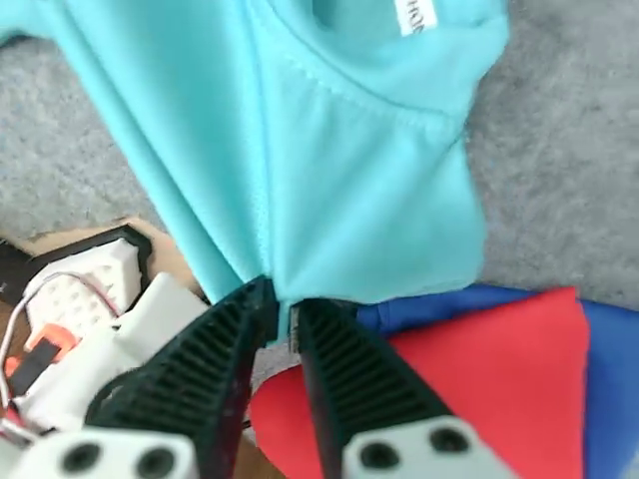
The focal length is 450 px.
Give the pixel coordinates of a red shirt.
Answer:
[449,400]

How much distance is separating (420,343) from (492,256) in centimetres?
5.0

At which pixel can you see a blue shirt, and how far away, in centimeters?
(609, 390), 21.4 centimeters

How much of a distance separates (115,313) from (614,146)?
225mm

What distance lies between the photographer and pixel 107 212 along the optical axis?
0.21 meters

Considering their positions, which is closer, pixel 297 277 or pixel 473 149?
pixel 297 277

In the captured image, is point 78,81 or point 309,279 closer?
point 309,279

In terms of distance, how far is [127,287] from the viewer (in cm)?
21.5

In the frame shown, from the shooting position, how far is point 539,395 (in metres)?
0.19

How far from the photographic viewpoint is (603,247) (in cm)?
19.3

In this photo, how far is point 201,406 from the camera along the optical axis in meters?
0.09

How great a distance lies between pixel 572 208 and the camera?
0.18m

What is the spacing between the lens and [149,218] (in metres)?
0.21

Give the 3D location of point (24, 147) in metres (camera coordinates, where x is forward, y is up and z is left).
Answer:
(0.199, 0.038, 0.126)

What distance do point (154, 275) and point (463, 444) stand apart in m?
0.19

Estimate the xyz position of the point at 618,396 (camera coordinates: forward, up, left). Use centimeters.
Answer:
(21.6, -7.8, -14.5)

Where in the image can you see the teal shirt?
(329, 170)

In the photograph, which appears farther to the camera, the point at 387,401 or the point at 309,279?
the point at 309,279

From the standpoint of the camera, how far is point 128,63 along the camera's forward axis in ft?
0.45
